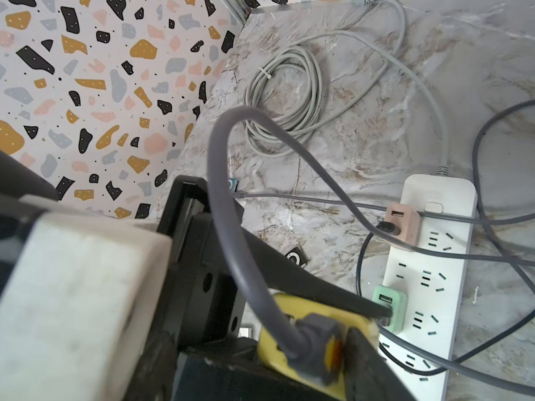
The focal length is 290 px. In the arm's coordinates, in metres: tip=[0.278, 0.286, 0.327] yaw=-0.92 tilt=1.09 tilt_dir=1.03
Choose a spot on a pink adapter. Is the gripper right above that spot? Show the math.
Pink adapter: at (402, 220)
Where the gripper would land: (412, 351)
Offset right in the picture ≈ 0.025 m (measured in the arm's xy plane; from this camera angle, the point appears left of the landing spot)
Offset up in the picture ≈ 0.113 m
Picture right, in the arm's axes = (cos(yaw), sin(yaw)) = (cos(-0.92), sin(-0.92)) = (0.606, -0.796)
Picture up, in the arm's axes = (-sin(yaw), cos(yaw)) = (0.796, 0.606)
Move = offset right × picture right + offset up × picture up = 0.025 × (0.606, -0.796) + 0.113 × (0.796, 0.606) = (0.105, 0.049) m
New position = tip + move = (0.278, 0.286) + (0.105, 0.049) = (0.383, 0.335) m
Distance to move = √(0.105² + 0.049²) = 0.116 m
Lined up (within 0.02 m)? 0.116 ≥ 0.02, so no
